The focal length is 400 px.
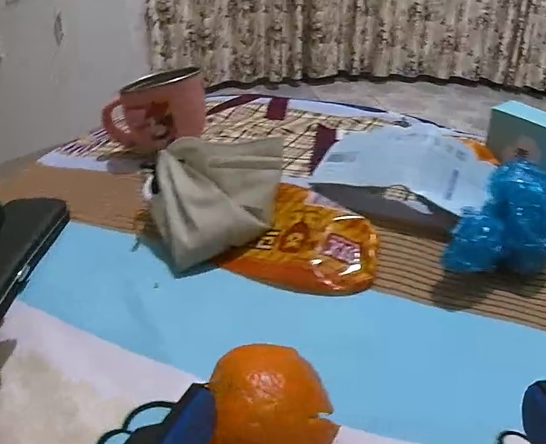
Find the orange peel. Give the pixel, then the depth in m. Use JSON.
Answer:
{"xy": [269, 419], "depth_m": 0.108}

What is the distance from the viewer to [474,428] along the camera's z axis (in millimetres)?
127

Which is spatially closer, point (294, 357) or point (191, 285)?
point (294, 357)

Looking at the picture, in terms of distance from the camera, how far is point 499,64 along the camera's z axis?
224.6 cm

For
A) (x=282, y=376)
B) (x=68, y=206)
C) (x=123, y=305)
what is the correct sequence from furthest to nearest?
(x=68, y=206)
(x=123, y=305)
(x=282, y=376)

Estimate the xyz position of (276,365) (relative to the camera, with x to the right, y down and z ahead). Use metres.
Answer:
(0.000, 0.045, 0.120)

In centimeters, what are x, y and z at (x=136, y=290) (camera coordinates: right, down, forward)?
(-7.7, 3.5, 21.1)

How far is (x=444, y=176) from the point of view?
23.2cm

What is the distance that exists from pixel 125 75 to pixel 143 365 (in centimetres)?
168.8

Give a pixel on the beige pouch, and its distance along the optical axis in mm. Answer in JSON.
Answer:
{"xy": [217, 203], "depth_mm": 224}

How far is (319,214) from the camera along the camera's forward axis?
225mm

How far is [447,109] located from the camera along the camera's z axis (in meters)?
1.914

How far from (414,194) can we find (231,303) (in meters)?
0.126

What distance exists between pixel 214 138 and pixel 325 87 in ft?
6.617

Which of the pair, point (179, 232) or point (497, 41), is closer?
point (179, 232)

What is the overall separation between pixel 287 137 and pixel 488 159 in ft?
0.623

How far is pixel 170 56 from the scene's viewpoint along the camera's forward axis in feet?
6.726

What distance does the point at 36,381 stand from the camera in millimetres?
162

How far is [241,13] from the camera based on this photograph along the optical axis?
201.1cm

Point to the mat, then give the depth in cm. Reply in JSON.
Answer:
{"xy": [430, 364], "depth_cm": 15.7}
